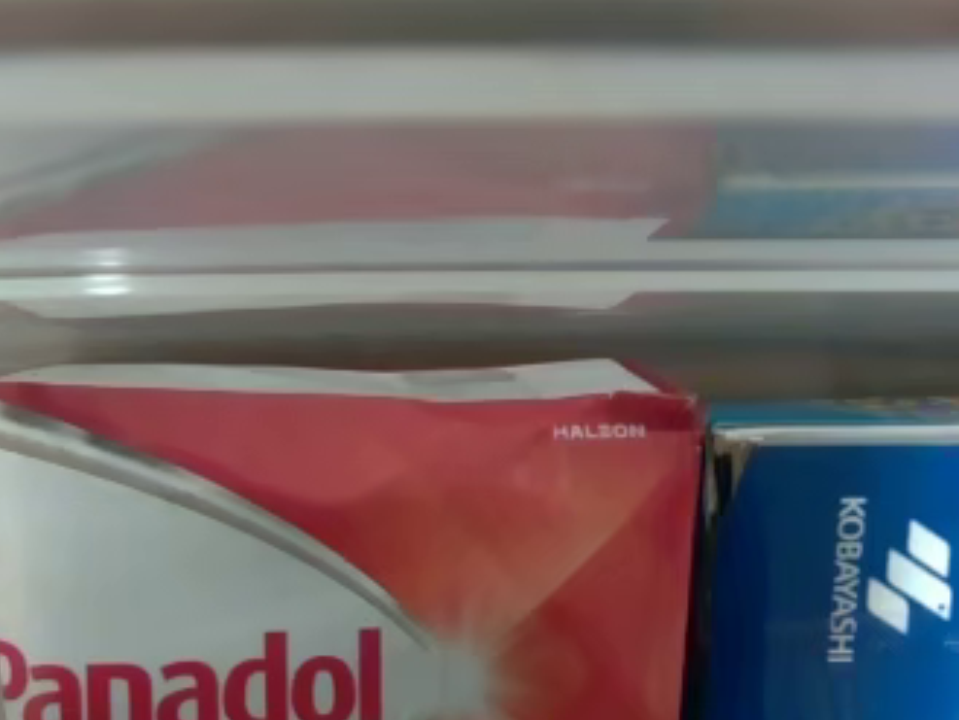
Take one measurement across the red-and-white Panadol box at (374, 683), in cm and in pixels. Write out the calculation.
Physical size ≈ 6.2 cm
Opposite edges: (4, 683), (680, 683)
Size in pixels = 680 - 4 = 676 px
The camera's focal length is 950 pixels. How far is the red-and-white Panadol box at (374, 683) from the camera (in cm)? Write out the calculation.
Depth = focal length * physical size / size in pixels = 950 * 6.2 / 676 = 8.7 cm
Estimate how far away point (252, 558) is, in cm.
8.4
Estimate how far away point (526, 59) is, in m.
0.118
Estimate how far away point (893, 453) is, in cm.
9.1
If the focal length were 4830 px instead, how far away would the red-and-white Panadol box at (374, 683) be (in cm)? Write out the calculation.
Depth = focal length * physical size / size in pixels = 4830 * 6.2 / 676 = 44.3 cm
